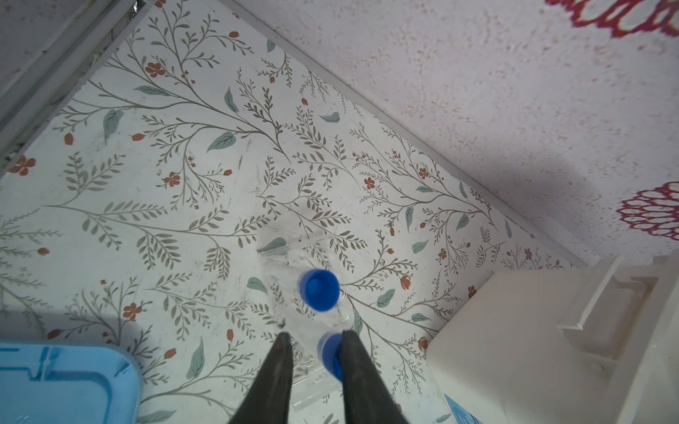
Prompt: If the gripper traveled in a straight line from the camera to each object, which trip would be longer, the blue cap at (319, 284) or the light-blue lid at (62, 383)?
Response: The light-blue lid

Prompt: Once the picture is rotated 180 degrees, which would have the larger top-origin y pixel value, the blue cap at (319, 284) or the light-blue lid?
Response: The blue cap

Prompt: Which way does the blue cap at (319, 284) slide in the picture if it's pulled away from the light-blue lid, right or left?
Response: Right

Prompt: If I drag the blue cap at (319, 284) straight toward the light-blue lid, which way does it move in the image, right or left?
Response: Left

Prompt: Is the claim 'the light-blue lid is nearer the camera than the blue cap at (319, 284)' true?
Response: No

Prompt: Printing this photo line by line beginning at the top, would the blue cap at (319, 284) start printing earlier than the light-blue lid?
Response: Yes

